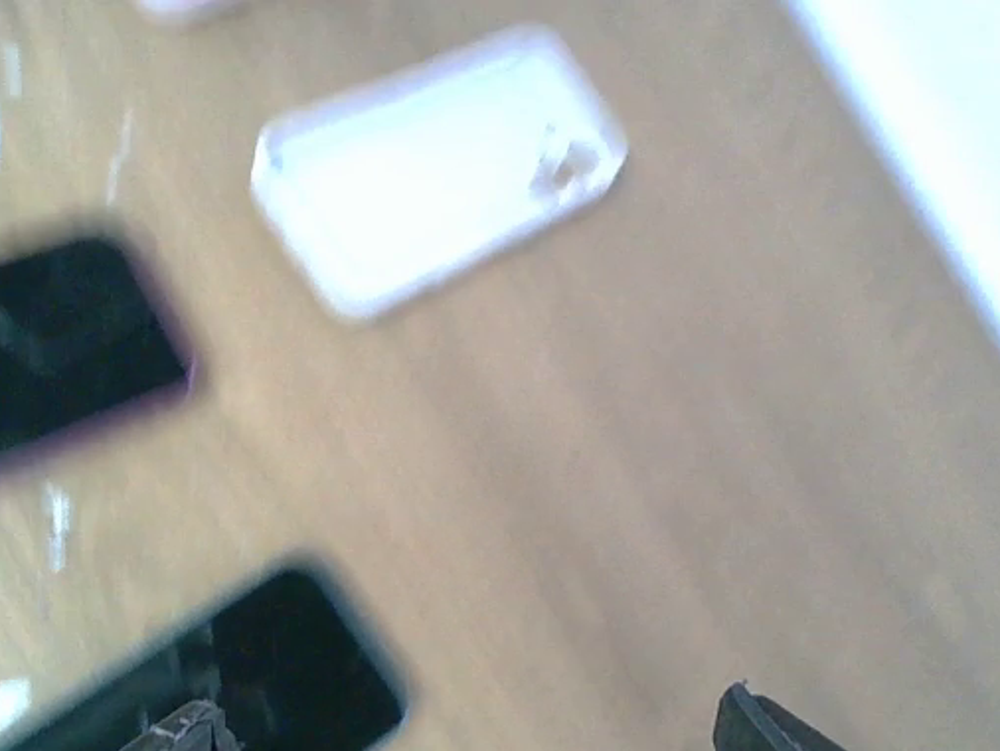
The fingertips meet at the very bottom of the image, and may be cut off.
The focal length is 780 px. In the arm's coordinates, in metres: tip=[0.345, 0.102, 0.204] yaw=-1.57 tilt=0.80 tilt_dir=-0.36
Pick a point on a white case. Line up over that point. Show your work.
White case: pixel (396, 182)
Going straight down, the gripper lands at: (298, 715)
Error right in the image ≈ 0.029 m
Error up in the image ≈ 0.217 m
Image right, in the arm's axes = (cos(yaw), sin(yaw)) = (cos(-1.57), sin(-1.57)) = (0.001, -1.000)
Image up, in the arm's axes = (-sin(yaw), cos(yaw)) = (1.000, 0.001)
Move = error right × image right + error up × image up = 0.029 × (0.001, -1.000) + 0.217 × (1.000, 0.001) = (0.217, -0.029) m
Goal = tip + move = (0.345, 0.102) + (0.217, -0.029) = (0.562, 0.073) m
Length of the move = √(0.217² + (-0.029)²) = 0.219 m
Already lined up (within 0.02 m)? 0.219 ≥ 0.02, so no
